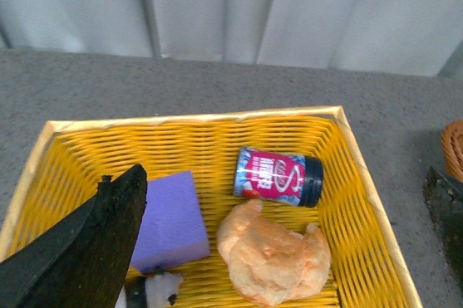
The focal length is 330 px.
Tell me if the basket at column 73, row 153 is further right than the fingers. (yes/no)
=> no
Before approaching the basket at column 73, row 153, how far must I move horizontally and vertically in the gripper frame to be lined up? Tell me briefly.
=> Go 172 mm left and 112 mm down.
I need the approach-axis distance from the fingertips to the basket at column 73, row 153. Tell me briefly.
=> 165 mm from the fingertips.
